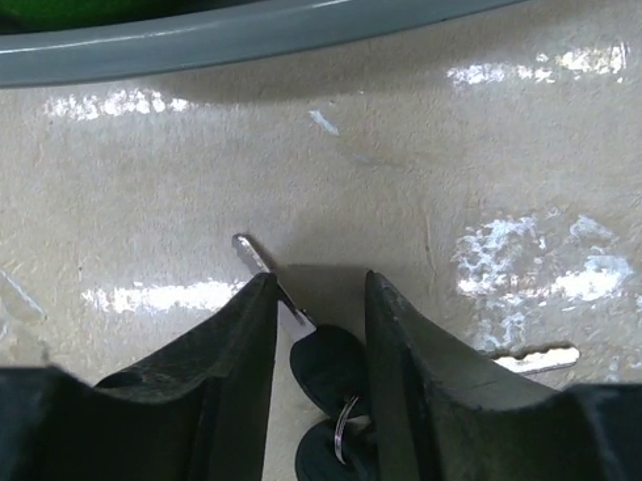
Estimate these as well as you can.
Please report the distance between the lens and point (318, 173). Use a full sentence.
The camera is separated from point (318, 173) by 5.8 in.

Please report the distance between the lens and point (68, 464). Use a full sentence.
The camera is separated from point (68, 464) by 1.5 in.

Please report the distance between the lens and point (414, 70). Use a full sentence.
The camera is separated from point (414, 70) by 5.4 in.

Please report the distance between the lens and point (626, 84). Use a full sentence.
The camera is separated from point (626, 84) by 5.1 in.

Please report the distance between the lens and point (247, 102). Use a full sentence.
The camera is separated from point (247, 102) by 5.7 in.

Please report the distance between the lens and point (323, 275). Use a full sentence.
The camera is separated from point (323, 275) by 6.1 in.

